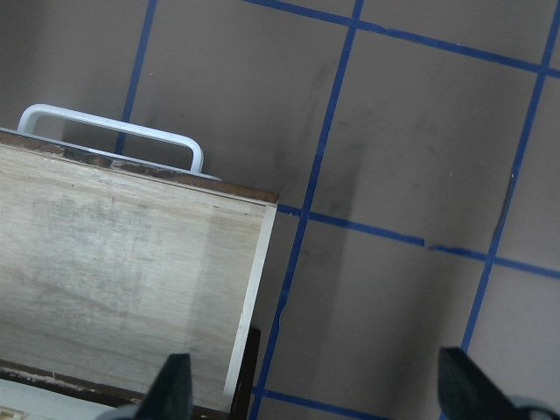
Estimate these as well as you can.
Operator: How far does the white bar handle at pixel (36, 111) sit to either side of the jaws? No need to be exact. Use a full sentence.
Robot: The left/right gap between the gripper fingers and the white bar handle at pixel (36, 111) measures 23 cm left.
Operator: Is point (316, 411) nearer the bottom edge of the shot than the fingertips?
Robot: Yes.
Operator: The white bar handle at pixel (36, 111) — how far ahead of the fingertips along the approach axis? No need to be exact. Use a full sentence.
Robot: To be level with the white bar handle at pixel (36, 111), the gripper must still advance 22 cm.
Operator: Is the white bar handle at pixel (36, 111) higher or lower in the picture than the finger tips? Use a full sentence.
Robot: In the picture, the white bar handle at pixel (36, 111) appears higher than the finger tips.
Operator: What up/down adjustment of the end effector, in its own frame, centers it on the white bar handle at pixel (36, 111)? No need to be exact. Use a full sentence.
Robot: In the tool frame, the white bar handle at pixel (36, 111)'s up/down displacement from the approach line is 13 cm up.
